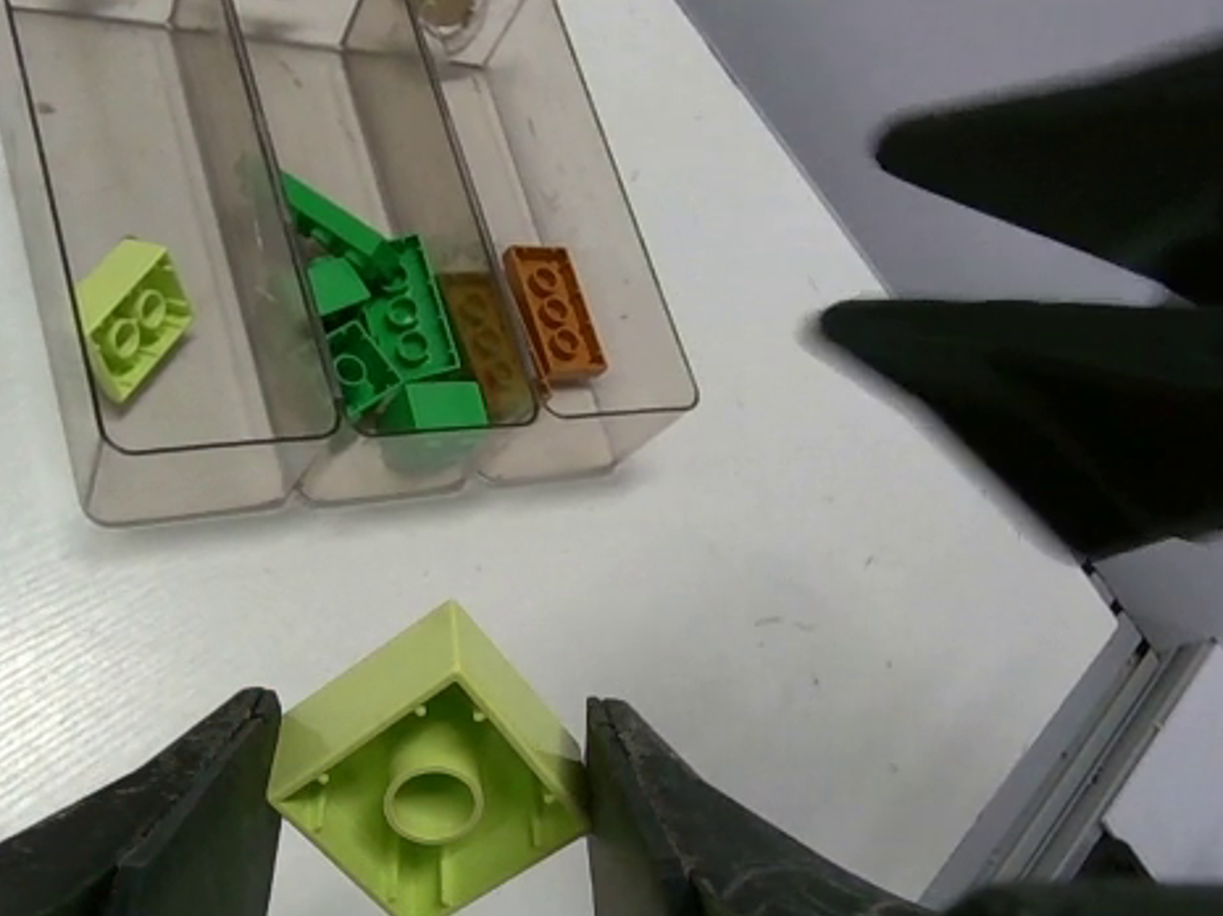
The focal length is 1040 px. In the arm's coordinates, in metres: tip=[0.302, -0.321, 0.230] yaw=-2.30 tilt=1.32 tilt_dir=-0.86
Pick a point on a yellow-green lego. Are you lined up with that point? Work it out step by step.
Yellow-green lego: at (430, 772)
Going straight down, the gripper lands at: (434, 720)
Error right in the picture ≈ -0.003 m
Error up in the picture ≈ -0.010 m
Picture right, in the arm's axes = (cos(yaw), sin(yaw)) = (cos(-2.30), sin(-2.30)) = (-0.666, -0.746)
Picture up, in the arm's axes = (-sin(yaw), cos(yaw)) = (0.746, -0.666)
Move = error right × picture right + error up × picture up = -0.003 × (-0.666, -0.746) + (-0.010) × (0.746, -0.666) = (-0.005, 0.009) m
Target = tip + move = (0.302, -0.321) + (-0.005, 0.009) = (0.297, -0.312) m
Length of the move = √((-0.005)² + 0.009²) = 0.010 m
Lined up (within 0.02 m)? 0.010 < 0.02, so yes
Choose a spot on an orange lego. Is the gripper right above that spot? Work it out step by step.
Orange lego: at (540, 272)
Going straight down, the gripper lands at: (434, 720)
Error right in the picture ≈ 0.134 m
Error up in the picture ≈ 0.284 m
Picture right, in the arm's axes = (cos(yaw), sin(yaw)) = (cos(-2.30), sin(-2.30)) = (-0.666, -0.746)
Picture up, in the arm's axes = (-sin(yaw), cos(yaw)) = (0.746, -0.666)
Move = error right × picture right + error up × picture up = 0.134 × (-0.666, -0.746) + 0.284 × (0.746, -0.666) = (0.123, -0.289) m
Target = tip + move = (0.302, -0.321) + (0.123, -0.289) = (0.425, -0.610) m
Length of the move = √(0.123² + (-0.289)²) = 0.314 m
Lined up (within 0.02 m)? 0.314 ≥ 0.02, so no
